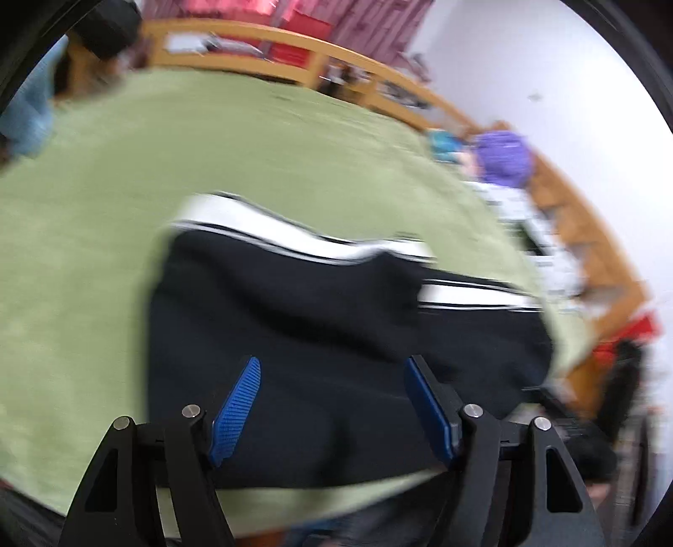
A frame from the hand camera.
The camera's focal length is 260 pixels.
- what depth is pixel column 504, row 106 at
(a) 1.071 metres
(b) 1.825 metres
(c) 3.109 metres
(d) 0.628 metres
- (a) 1.071 metres
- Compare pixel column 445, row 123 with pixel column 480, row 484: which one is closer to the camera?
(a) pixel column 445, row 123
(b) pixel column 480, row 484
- (b) pixel column 480, row 484
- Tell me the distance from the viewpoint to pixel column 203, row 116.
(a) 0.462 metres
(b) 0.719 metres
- (a) 0.462 metres
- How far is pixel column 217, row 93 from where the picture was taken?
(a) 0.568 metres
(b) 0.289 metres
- (a) 0.568 metres
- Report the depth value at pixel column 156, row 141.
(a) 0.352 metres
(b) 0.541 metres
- (a) 0.352 metres
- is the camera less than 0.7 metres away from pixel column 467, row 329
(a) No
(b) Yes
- (b) Yes
